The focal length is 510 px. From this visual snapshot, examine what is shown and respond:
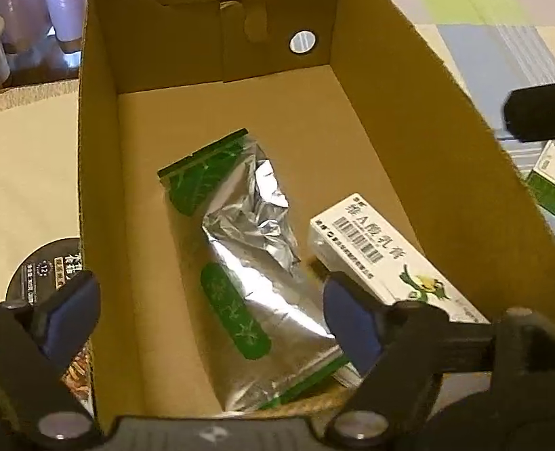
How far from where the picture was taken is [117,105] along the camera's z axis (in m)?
0.423

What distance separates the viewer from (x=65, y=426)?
6.1cm

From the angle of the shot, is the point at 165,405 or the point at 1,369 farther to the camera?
the point at 165,405

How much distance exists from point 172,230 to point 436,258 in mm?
188

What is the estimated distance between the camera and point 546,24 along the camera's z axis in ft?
1.797

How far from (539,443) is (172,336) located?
27.9 cm

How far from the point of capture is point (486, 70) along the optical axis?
0.485 meters

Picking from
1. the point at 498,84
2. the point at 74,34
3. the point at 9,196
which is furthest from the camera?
the point at 74,34

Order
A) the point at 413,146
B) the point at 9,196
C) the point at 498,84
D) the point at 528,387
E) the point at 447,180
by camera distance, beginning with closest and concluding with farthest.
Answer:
the point at 528,387 < the point at 447,180 < the point at 413,146 < the point at 498,84 < the point at 9,196

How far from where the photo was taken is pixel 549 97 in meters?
0.152

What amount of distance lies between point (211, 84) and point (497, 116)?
276mm

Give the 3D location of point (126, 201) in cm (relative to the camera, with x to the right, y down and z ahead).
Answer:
(-11.3, -1.7, 36.9)

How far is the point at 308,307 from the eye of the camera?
0.944 ft

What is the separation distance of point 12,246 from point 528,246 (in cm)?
64.9

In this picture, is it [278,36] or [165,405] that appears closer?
[165,405]

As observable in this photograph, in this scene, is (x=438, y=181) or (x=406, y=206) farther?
(x=406, y=206)

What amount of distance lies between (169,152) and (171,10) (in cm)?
11.7

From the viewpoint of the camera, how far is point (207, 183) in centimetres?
34.1

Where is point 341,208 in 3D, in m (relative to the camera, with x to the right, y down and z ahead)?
(0.040, -0.010, 0.312)

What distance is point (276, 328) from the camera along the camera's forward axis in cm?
28.3

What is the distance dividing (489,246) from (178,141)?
25.8 cm

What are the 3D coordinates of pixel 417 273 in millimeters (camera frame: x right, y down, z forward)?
(80, 29, 283)

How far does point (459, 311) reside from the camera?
265 mm
